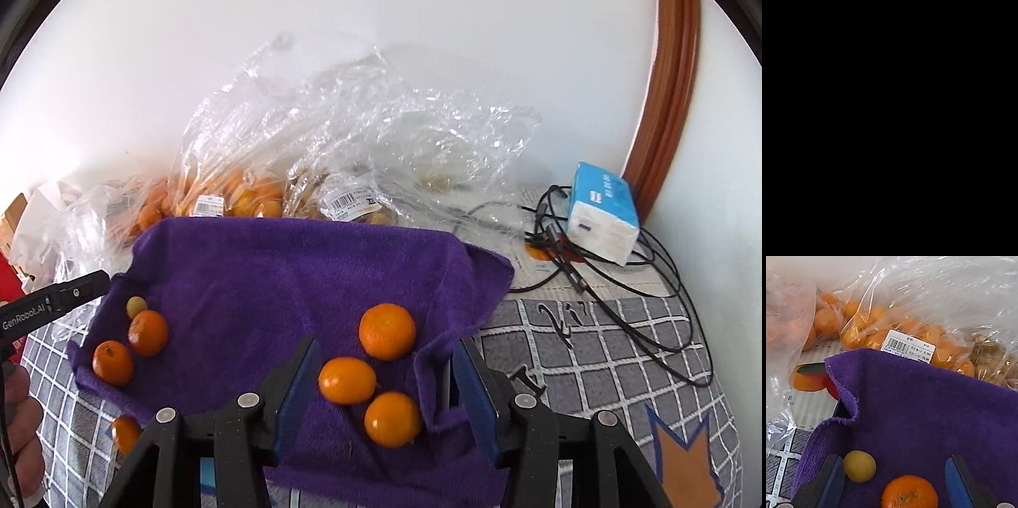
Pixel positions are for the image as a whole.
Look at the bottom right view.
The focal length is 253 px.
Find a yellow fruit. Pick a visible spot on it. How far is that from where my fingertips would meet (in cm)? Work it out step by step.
Where the fingertips would meet: at (894, 461), depth ~ 13.1 cm
Yellow fruit: at (860, 466), depth ~ 18.3 cm
Ahead = object depth - fingertip depth = 18.3 - 13.1 = 5.2 cm
Right of the fingertips ~ -2.6 cm
Down from the fingertips ~ 1.8 cm
Distance = sqrt(ahead**2 + right**2 + down**2) = sqrt(5.2**2 + (-2.6)**2 + 1.8**2) = 6.1 cm
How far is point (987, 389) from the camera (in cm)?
25.9
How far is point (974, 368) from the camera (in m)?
0.307
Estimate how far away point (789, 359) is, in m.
0.206
